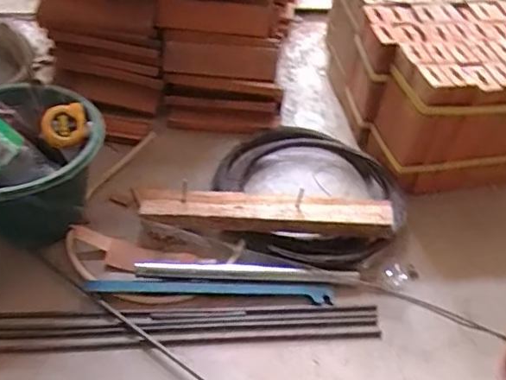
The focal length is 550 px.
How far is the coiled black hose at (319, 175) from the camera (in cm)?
103.7
